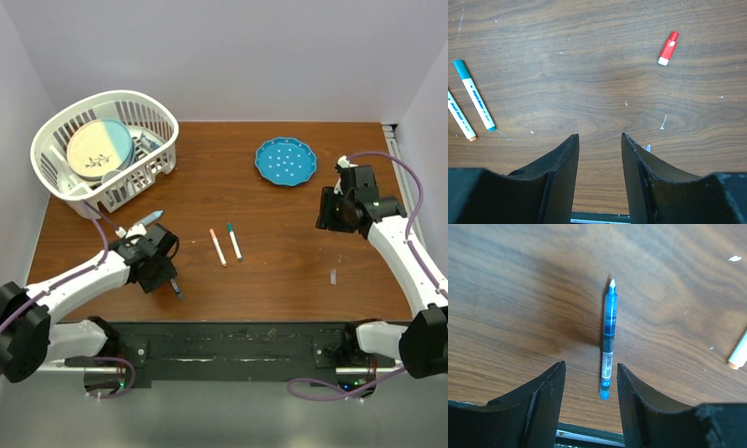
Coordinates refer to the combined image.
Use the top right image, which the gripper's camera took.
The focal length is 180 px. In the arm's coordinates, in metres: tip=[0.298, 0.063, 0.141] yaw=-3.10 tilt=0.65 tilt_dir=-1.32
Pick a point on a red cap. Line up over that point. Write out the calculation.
Red cap: at (674, 36)
Going straight down, the gripper lands at: (614, 106)
Offset right in the image ≈ 0.076 m
Offset up in the image ≈ 0.094 m
Image right, in the arm's axes = (cos(yaw), sin(yaw)) = (cos(-3.10), sin(-3.10)) = (-0.999, -0.042)
Image up, in the arm's axes = (-sin(yaw), cos(yaw)) = (0.042, -0.999)
Move = offset right × image right + offset up × image up = 0.076 × (-0.999, -0.042) + 0.094 × (0.042, -0.999) = (-0.072, -0.097) m
Goal = tip + move = (0.298, 0.063) + (-0.072, -0.097) = (0.226, -0.034) m
Length of the move = √((-0.072)² + (-0.097)²) = 0.121 m
Lined up before the move (within 0.02 m)? 0.121 ≥ 0.02, so no
